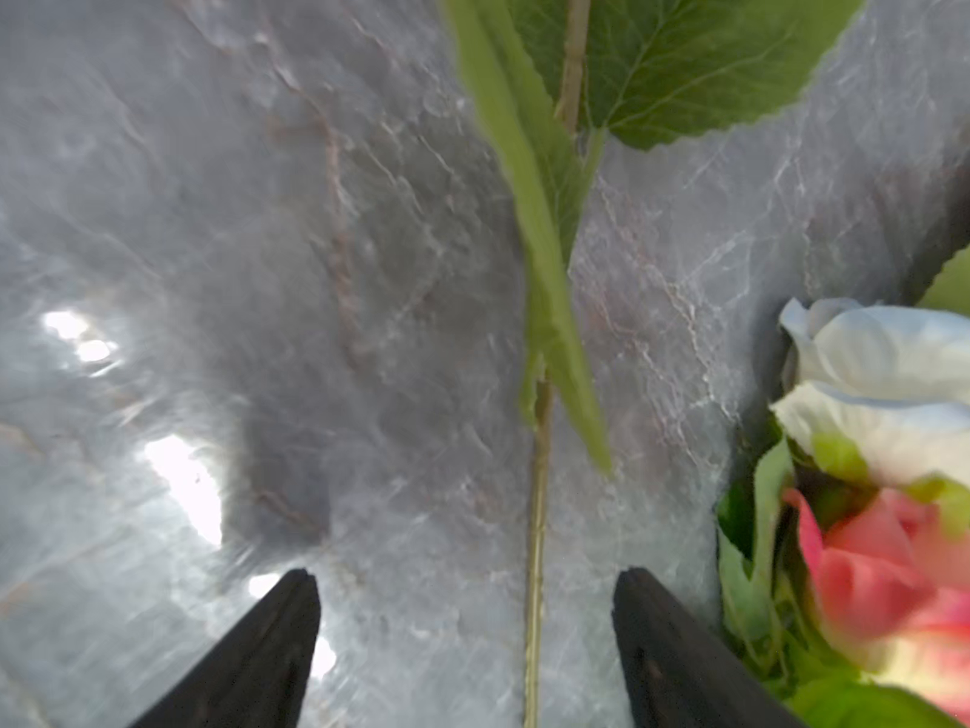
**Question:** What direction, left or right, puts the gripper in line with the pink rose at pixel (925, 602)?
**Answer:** right

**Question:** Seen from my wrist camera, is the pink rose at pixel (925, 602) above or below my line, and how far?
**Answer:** 1.1cm down

